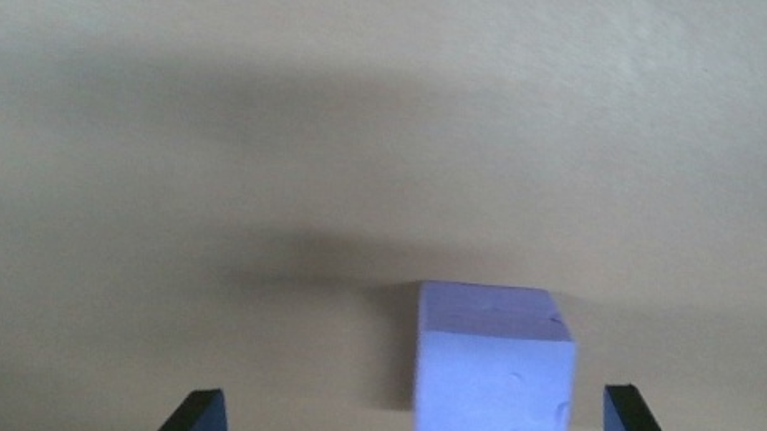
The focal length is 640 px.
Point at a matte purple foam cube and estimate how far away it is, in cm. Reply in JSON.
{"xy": [497, 350], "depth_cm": 24.6}
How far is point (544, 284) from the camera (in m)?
0.300
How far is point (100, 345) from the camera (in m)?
0.298
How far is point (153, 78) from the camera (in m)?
0.280
